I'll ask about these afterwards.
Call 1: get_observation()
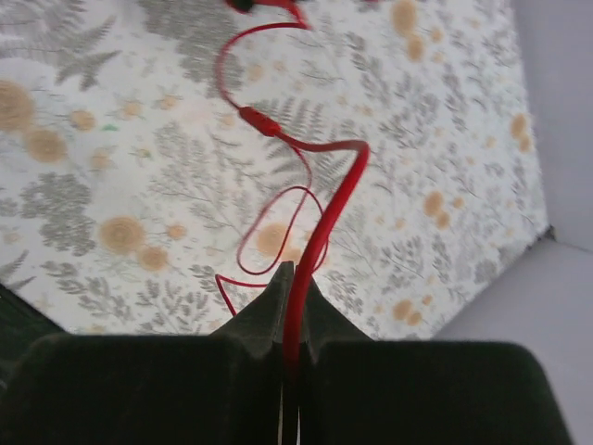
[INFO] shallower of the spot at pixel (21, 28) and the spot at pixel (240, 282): The spot at pixel (21, 28)
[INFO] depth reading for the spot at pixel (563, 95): 22 in
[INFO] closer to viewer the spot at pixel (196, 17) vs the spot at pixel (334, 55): The spot at pixel (196, 17)
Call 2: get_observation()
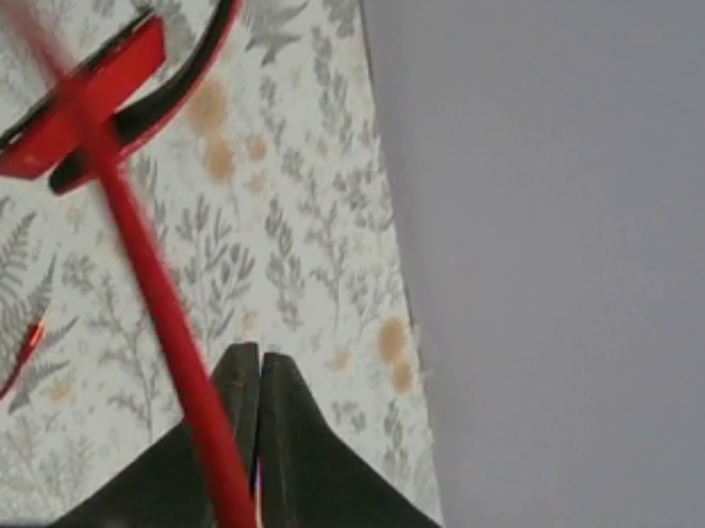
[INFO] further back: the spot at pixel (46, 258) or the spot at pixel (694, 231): The spot at pixel (694, 231)
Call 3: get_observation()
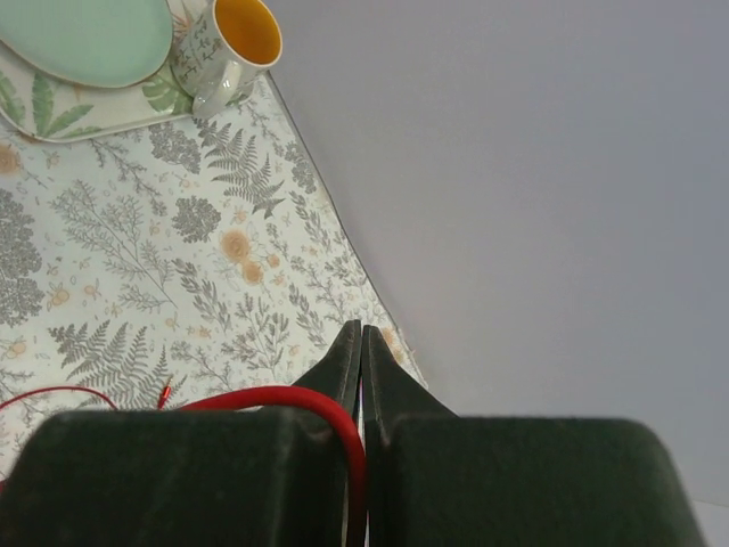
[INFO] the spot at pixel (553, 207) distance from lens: 21 in
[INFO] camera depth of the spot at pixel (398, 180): 25 in
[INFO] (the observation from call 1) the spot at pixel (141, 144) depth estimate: 14 in
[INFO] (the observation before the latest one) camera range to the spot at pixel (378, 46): 30 in
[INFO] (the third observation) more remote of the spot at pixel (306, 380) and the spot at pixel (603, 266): The spot at pixel (603, 266)
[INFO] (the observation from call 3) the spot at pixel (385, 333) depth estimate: 29 in
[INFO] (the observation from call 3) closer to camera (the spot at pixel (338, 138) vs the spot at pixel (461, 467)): The spot at pixel (461, 467)
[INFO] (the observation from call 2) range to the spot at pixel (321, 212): 28 in
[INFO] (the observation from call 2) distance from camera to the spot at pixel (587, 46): 26 in
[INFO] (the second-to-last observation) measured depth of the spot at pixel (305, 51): 27 in
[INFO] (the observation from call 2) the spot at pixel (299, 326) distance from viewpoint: 28 in
